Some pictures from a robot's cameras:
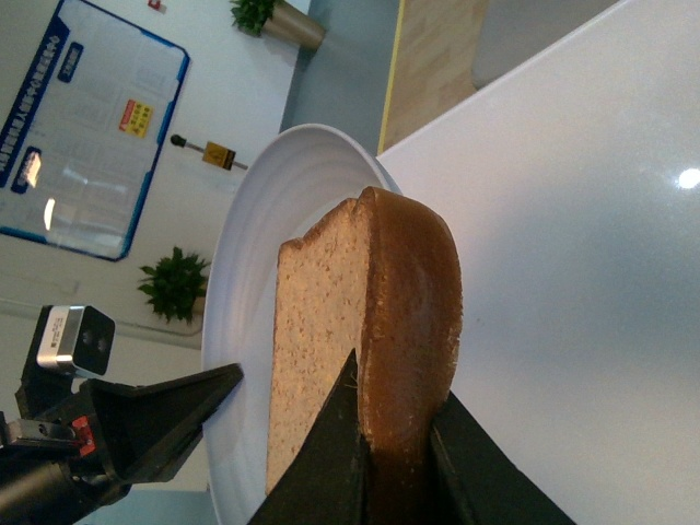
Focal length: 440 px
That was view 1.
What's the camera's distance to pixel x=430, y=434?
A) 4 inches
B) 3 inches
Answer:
B) 3 inches
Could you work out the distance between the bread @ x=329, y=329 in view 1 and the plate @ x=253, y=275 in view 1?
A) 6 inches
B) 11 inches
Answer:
A) 6 inches
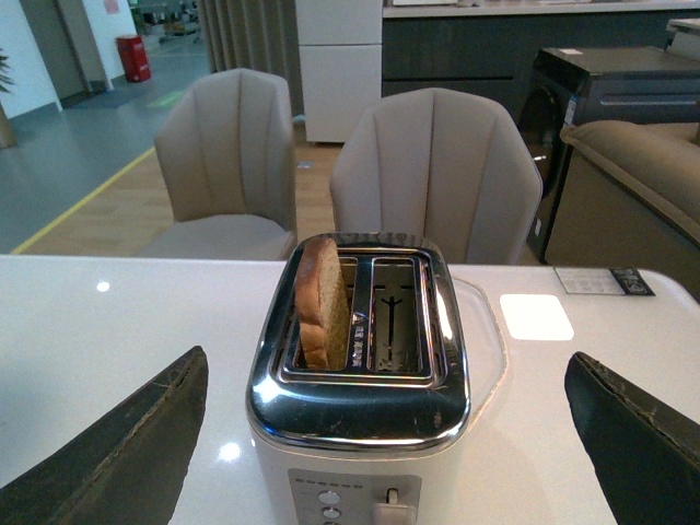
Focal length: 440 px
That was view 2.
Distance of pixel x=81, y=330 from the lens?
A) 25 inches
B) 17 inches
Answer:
A) 25 inches
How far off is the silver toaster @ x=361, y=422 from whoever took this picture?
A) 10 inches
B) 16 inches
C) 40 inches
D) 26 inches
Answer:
A) 10 inches
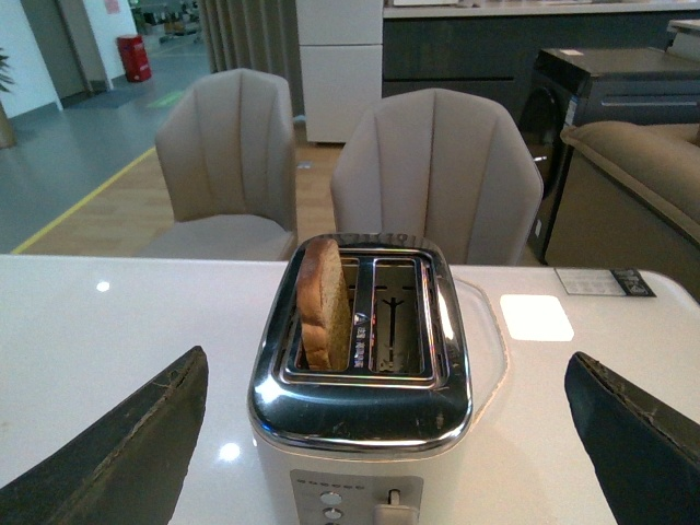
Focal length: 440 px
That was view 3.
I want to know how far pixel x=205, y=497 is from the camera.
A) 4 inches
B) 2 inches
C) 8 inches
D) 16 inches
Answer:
D) 16 inches
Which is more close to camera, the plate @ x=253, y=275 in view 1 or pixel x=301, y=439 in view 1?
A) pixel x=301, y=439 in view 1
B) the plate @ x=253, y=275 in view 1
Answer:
A) pixel x=301, y=439 in view 1
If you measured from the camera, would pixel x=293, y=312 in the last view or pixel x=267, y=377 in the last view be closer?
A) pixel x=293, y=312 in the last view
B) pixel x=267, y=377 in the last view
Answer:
B) pixel x=267, y=377 in the last view
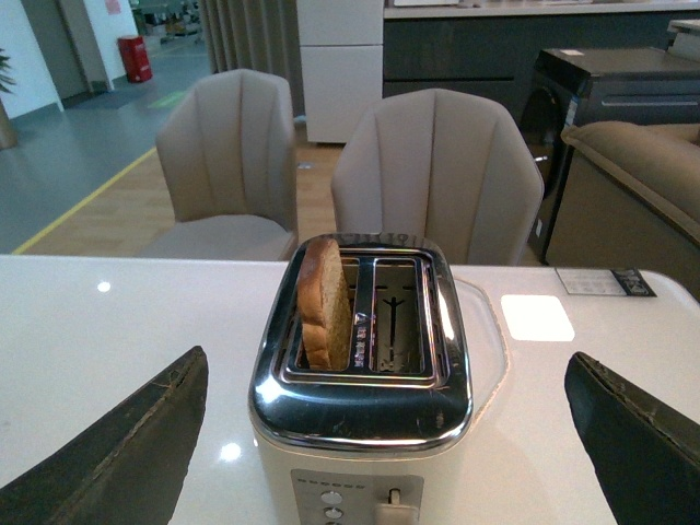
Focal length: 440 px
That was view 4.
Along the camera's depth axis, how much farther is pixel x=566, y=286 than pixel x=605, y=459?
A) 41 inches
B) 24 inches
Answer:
B) 24 inches
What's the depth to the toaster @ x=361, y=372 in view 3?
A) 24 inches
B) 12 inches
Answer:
B) 12 inches
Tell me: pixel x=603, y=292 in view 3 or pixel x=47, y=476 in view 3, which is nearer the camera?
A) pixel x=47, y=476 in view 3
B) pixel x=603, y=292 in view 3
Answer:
A) pixel x=47, y=476 in view 3
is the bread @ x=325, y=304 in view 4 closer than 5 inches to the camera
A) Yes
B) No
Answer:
B) No
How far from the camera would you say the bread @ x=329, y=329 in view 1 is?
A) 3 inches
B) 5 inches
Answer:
B) 5 inches
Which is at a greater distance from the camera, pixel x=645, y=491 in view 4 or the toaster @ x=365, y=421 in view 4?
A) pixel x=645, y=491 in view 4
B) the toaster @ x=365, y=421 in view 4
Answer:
B) the toaster @ x=365, y=421 in view 4
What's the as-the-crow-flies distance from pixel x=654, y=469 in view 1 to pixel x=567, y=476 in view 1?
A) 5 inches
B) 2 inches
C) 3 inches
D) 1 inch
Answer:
C) 3 inches
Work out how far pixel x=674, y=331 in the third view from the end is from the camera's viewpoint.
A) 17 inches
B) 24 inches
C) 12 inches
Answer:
B) 24 inches
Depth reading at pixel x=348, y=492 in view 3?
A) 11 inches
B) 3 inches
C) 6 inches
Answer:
A) 11 inches
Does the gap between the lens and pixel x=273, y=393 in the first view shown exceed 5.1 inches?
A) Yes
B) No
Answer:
A) Yes
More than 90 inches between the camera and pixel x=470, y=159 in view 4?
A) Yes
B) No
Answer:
B) No
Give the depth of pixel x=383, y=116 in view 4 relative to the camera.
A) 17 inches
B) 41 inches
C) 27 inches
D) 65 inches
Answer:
B) 41 inches
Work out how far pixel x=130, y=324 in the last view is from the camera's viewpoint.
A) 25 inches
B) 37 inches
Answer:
A) 25 inches
